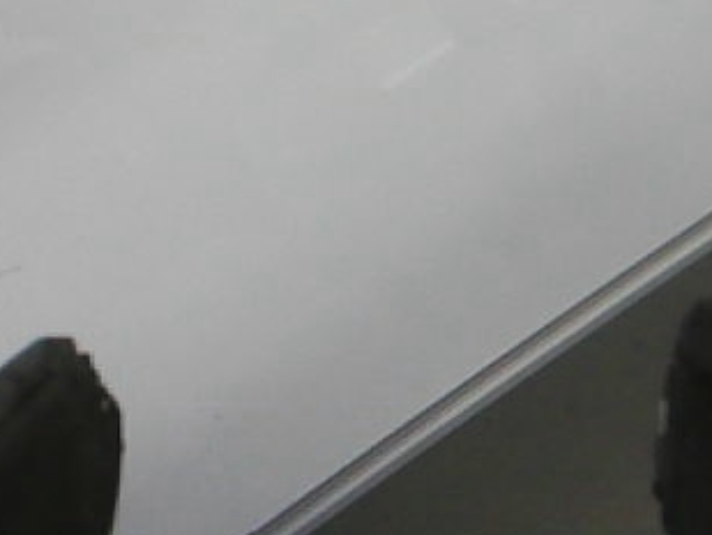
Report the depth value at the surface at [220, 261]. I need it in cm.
37.1
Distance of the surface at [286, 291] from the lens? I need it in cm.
39.0
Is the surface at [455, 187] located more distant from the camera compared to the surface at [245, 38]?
Yep.
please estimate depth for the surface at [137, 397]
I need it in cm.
39.1
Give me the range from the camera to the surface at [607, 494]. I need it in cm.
113.3
